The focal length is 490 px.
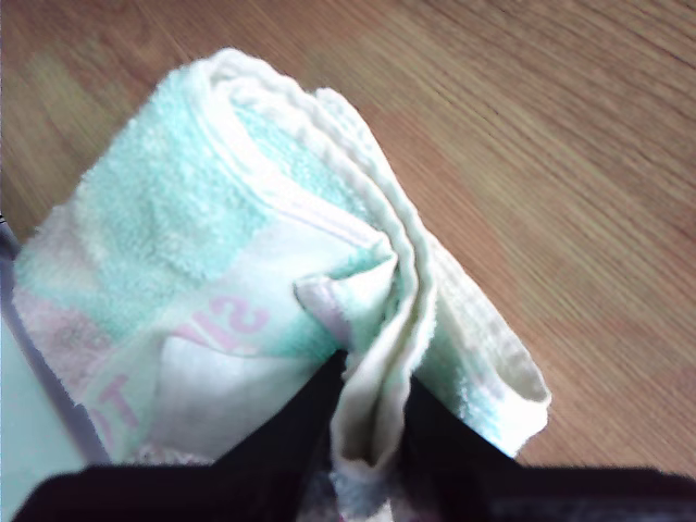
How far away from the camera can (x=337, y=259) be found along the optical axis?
11.3 centimetres

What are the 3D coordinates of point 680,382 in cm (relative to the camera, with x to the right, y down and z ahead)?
(7.3, 2.7, 11.1)

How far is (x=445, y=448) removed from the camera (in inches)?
3.25

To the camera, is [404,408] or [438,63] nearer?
[404,408]

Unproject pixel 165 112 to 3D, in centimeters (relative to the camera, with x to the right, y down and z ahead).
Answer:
(-3.9, -3.1, 10.3)

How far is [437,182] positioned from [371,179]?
0.090ft

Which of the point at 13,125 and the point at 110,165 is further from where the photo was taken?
the point at 13,125

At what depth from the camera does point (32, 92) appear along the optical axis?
0.730 feet

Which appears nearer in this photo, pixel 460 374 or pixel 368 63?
pixel 460 374

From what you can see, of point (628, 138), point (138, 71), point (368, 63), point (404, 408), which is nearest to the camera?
point (404, 408)

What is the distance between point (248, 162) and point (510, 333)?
70 millimetres

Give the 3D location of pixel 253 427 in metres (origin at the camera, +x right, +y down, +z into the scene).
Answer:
(-0.025, 0.040, 0.121)

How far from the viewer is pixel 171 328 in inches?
4.81

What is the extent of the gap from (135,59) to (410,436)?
180mm

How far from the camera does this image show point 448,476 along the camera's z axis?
0.216 feet

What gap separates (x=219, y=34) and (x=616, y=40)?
127 millimetres

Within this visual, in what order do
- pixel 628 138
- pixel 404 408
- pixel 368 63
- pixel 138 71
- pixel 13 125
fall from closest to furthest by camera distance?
pixel 404 408 < pixel 628 138 < pixel 368 63 < pixel 138 71 < pixel 13 125

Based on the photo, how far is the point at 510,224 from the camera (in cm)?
12.8

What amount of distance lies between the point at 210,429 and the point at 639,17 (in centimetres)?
14.3

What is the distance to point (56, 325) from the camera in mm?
127

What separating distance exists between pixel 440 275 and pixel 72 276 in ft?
0.291

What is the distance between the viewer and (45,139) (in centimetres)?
21.7

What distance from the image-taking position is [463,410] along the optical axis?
0.334 feet
